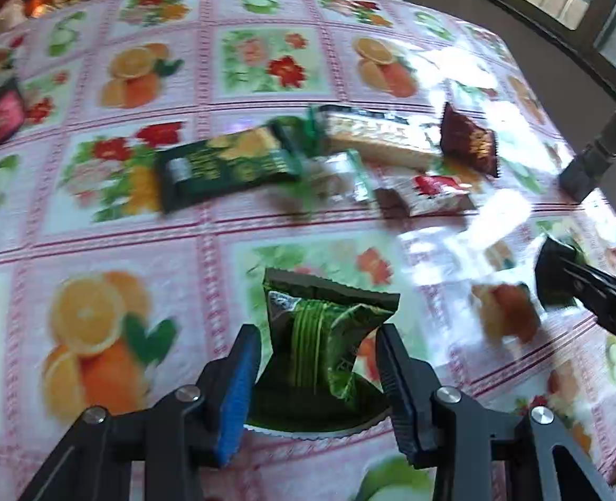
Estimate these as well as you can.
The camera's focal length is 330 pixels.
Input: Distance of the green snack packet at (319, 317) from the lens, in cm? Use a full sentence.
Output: The estimated depth of the green snack packet at (319, 317) from the camera is 10.0 cm.
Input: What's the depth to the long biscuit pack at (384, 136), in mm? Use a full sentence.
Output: From the viewpoint of this photo, the long biscuit pack at (384, 136) is 223 mm away.
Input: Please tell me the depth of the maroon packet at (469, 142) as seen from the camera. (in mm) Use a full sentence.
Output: The maroon packet at (469, 142) has a depth from the camera of 246 mm.
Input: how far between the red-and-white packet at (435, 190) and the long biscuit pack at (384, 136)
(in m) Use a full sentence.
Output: The vector from the red-and-white packet at (435, 190) to the long biscuit pack at (384, 136) has a length of 0.055 m.
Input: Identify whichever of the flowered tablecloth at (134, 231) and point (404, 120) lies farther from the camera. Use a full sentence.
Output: Comparing the flowered tablecloth at (134, 231) with point (404, 120), the object at greater depth is point (404, 120).
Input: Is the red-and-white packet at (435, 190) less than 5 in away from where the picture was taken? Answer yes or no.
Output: no
